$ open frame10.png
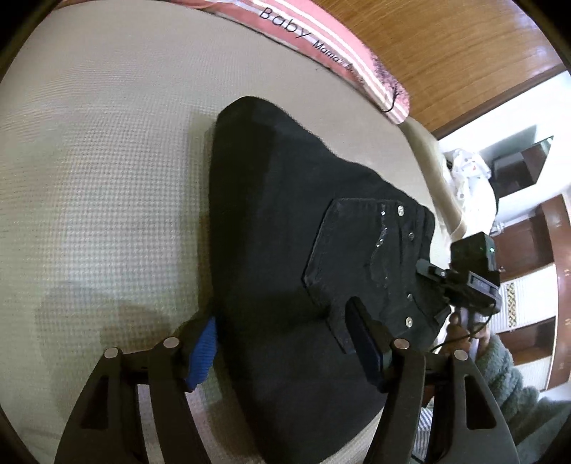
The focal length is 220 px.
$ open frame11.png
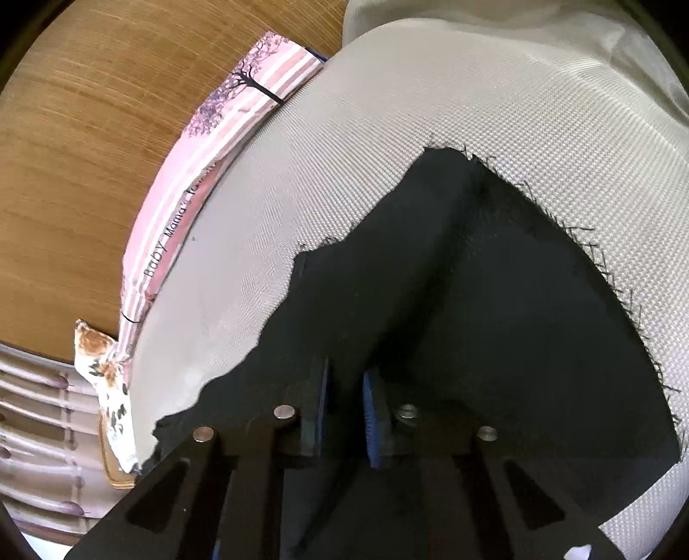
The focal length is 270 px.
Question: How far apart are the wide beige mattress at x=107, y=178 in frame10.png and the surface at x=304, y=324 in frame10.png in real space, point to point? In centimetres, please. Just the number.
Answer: 14.0

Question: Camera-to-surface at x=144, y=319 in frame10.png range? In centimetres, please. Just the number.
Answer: 8.7

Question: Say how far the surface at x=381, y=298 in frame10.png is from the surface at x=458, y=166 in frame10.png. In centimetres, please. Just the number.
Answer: 115.3

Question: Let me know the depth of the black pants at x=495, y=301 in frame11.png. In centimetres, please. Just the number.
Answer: 10.3

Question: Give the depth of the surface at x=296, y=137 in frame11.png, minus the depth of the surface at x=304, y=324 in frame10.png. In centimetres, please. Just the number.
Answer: 13.8

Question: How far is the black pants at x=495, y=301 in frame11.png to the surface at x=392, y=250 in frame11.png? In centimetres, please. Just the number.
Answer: 5.6

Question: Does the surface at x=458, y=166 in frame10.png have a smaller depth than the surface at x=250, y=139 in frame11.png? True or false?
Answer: False.

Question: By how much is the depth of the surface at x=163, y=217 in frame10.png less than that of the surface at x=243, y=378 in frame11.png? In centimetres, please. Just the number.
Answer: 7.8

